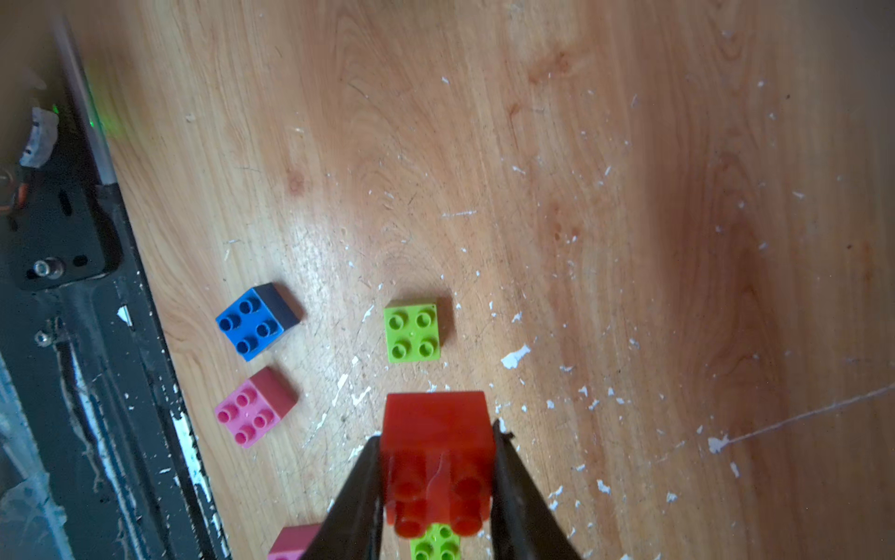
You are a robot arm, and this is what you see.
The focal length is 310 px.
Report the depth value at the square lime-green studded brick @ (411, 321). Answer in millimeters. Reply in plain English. Relative to the camera, the square lime-green studded brick @ (411, 321) sits at a depth of 187 millimeters.
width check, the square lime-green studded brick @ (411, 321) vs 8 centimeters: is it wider no
